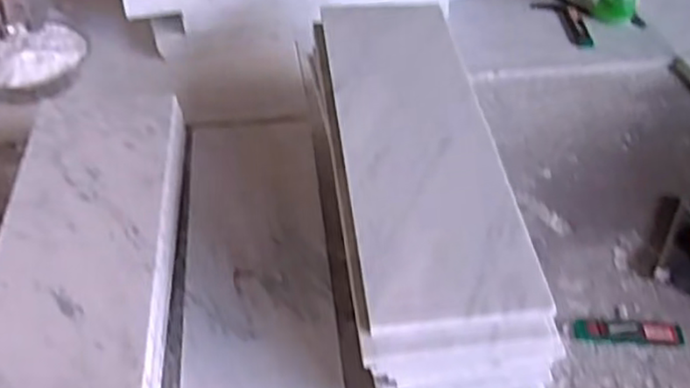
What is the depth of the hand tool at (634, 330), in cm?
73.1
